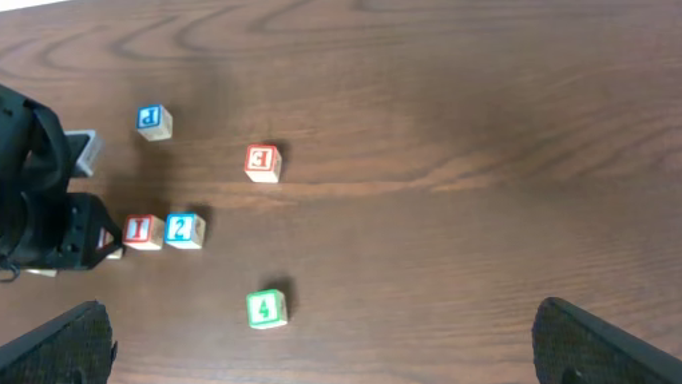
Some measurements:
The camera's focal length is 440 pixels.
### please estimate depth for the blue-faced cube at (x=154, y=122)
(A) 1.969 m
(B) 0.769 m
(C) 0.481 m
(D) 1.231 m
(C) 0.481 m

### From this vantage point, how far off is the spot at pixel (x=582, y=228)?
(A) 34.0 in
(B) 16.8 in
(B) 16.8 in

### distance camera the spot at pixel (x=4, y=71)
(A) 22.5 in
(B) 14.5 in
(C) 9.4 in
(A) 22.5 in

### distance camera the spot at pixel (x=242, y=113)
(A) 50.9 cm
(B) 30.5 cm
(A) 50.9 cm

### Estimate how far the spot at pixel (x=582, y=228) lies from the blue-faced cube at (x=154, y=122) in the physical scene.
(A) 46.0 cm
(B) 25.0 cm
(A) 46.0 cm

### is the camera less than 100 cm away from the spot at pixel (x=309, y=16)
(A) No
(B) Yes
(B) Yes

